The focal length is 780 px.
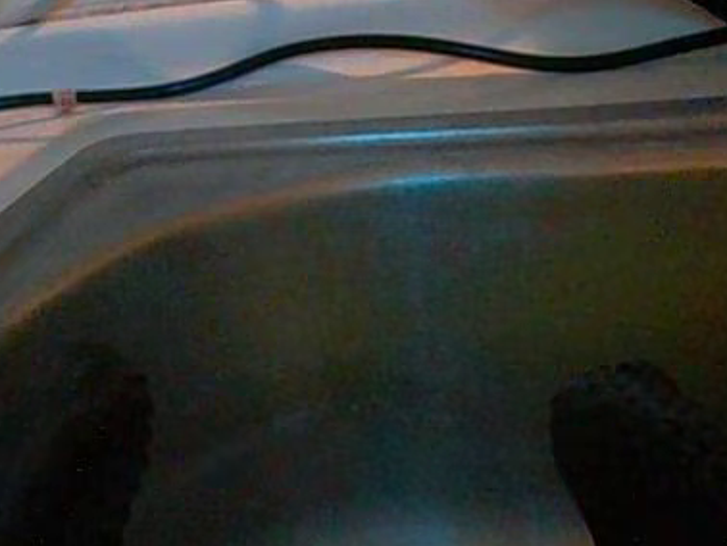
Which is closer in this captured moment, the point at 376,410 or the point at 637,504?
the point at 637,504

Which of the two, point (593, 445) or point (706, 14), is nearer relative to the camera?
point (593, 445)

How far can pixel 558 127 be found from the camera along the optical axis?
0.257 m

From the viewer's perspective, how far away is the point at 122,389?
84mm

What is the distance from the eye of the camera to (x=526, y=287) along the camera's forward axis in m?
0.254

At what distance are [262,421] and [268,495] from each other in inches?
1.26

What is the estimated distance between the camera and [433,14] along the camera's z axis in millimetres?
320

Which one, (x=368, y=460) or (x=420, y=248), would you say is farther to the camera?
(x=368, y=460)

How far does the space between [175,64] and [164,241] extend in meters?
0.138

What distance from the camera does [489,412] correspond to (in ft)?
0.901

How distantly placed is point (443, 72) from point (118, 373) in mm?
261

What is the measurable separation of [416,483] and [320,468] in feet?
0.121

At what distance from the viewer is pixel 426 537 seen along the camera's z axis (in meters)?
0.289

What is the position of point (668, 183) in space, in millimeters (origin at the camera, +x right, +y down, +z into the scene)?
(92, -27, 241)

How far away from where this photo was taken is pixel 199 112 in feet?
1.050

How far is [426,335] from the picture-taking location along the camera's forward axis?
0.263 metres

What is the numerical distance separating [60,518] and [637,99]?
0.261m

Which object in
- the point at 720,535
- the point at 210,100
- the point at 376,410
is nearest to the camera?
the point at 720,535

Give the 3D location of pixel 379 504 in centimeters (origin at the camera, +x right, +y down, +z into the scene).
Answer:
(0.6, 8.9, 28.8)

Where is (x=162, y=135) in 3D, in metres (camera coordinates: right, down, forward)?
(-0.079, -0.053, 0.297)

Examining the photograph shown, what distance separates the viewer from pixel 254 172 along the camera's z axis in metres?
0.265

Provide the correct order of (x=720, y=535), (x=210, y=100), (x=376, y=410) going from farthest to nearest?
(x=210, y=100), (x=376, y=410), (x=720, y=535)

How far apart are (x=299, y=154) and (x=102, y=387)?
0.647 feet
